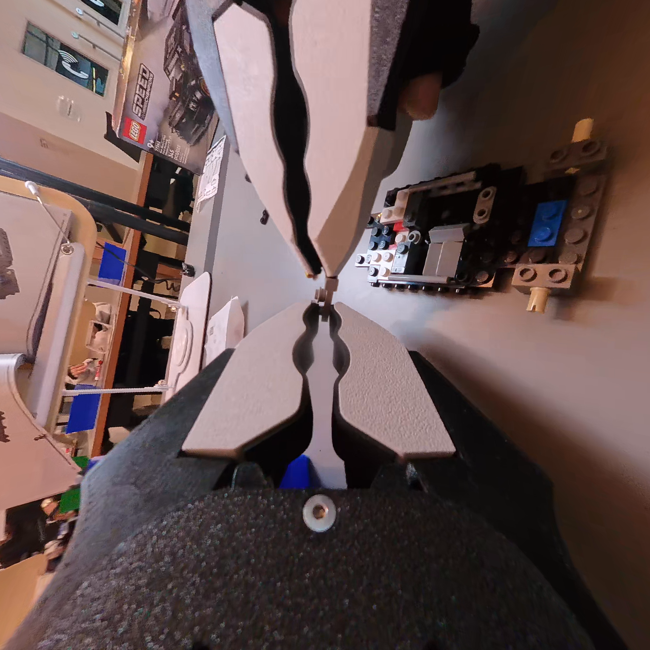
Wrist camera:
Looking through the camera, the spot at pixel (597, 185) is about 9.0 cm away.
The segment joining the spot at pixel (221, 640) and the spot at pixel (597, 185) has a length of 14.7 cm.
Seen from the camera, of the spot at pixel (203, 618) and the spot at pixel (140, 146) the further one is the spot at pixel (140, 146).
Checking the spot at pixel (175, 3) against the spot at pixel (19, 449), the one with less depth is the spot at pixel (19, 449).
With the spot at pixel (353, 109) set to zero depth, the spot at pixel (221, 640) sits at -4.4 cm.
